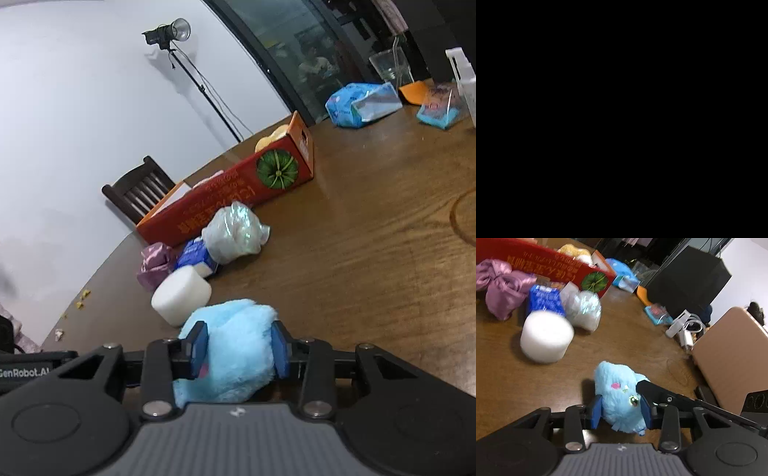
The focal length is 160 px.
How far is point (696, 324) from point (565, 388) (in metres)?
0.522

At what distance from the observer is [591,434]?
0.143 meters

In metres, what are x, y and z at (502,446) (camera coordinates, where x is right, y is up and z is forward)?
(-0.050, -0.038, 0.048)

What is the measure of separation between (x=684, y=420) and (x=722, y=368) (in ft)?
1.194

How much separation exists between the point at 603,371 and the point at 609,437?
6.8 cm

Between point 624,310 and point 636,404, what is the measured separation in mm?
313

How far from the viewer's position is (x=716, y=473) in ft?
0.128

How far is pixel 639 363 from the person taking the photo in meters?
0.285

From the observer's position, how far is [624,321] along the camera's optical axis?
1.205 feet

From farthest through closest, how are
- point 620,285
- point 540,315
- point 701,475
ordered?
point 620,285, point 540,315, point 701,475

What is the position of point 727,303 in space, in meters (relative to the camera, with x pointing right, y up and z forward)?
(1.735, 0.878, 2.192)

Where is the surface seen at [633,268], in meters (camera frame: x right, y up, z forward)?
(0.048, 0.375, 0.629)

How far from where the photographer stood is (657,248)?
2798 mm

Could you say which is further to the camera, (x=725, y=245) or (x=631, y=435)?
(x=725, y=245)

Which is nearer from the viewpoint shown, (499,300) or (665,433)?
(665,433)

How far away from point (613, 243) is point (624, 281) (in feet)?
10.204

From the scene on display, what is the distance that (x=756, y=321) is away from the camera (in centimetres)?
31.7

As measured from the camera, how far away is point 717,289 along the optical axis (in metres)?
0.503

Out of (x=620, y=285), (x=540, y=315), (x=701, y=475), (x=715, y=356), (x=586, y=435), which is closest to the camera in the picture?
(x=701, y=475)

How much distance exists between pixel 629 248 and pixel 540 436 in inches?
145.98

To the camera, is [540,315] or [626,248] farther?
[626,248]

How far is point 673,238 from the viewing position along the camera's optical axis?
2.614 metres

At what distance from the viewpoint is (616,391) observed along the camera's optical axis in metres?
0.152
